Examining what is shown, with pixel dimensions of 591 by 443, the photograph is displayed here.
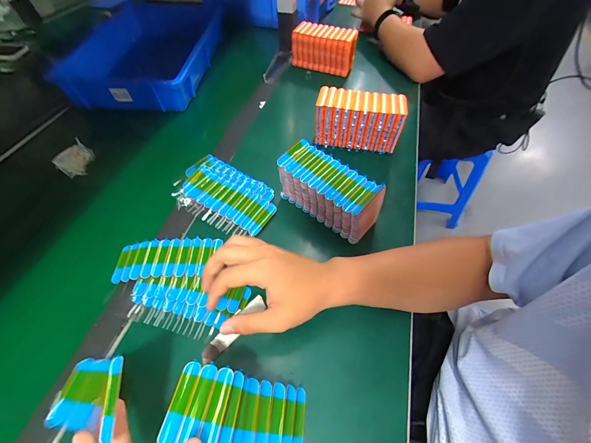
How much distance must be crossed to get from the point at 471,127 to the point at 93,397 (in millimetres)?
1105

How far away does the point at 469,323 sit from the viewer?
0.41 metres

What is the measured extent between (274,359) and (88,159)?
0.49 meters

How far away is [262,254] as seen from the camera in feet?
0.96

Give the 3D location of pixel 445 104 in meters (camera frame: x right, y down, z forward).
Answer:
(0.442, -0.347, 0.809)

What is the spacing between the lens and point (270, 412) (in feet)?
0.90

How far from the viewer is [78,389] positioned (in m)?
0.30

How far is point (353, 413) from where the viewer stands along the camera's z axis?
0.30m

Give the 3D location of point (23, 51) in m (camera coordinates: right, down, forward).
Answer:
(-0.823, -0.516, 0.830)

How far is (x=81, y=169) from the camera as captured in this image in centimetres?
51.3

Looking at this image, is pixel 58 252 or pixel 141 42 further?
pixel 141 42

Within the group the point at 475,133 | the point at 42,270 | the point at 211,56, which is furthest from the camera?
the point at 475,133

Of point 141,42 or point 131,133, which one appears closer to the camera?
point 131,133

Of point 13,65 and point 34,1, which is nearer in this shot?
point 13,65

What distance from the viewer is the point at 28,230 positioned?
63.4 cm

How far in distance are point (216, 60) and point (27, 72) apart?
2.004 feet

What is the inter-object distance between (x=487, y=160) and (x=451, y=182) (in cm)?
36.5

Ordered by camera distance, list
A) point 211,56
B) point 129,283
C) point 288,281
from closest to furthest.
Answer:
point 288,281, point 129,283, point 211,56

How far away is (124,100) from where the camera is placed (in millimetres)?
609

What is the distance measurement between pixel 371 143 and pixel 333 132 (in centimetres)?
7.7

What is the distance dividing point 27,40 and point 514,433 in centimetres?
155.3

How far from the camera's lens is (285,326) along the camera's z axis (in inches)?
11.20

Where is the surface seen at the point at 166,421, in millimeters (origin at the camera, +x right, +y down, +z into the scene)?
(-106, 164, 225)
